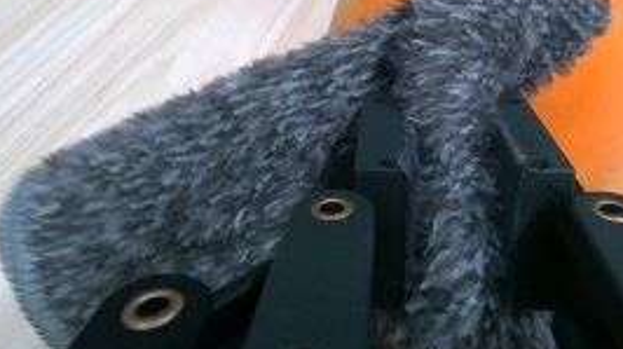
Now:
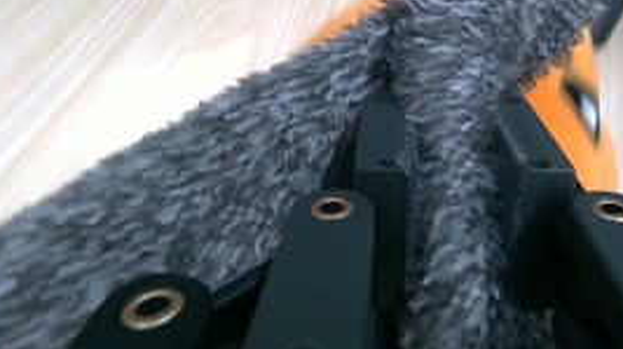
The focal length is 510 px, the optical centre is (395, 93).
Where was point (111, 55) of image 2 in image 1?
out of view
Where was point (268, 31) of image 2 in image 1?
out of view
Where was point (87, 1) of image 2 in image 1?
out of view
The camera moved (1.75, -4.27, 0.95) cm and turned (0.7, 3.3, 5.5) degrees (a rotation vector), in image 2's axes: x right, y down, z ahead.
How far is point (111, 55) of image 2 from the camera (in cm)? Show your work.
In image 1: out of view, so can't triangulate
Depth by eye: about 24.2 cm
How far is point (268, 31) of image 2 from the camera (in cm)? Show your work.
In image 1: out of view, so can't triangulate
Depth by eye: about 26.5 cm
